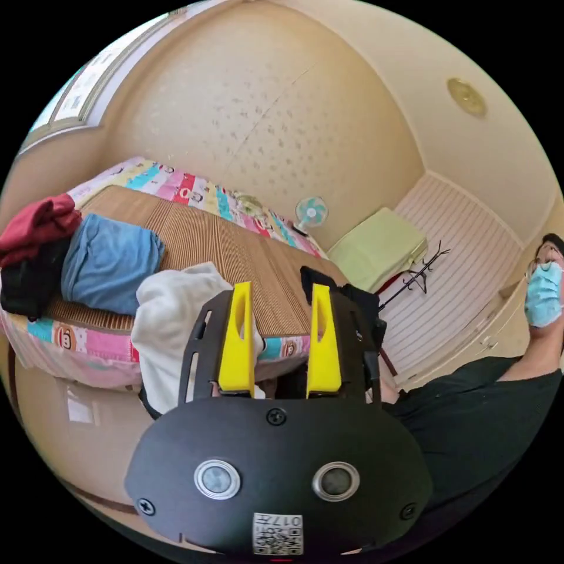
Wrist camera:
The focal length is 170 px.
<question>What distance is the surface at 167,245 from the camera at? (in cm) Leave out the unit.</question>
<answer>51.9</answer>
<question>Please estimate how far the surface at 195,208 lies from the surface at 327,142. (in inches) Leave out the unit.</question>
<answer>60.5</answer>
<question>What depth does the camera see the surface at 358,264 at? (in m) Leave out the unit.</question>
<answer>2.171</answer>
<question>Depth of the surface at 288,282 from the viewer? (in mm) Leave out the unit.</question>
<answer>856</answer>
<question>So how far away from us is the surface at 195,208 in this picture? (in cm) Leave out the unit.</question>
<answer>83.5</answer>
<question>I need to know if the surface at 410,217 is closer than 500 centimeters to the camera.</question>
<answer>yes</answer>
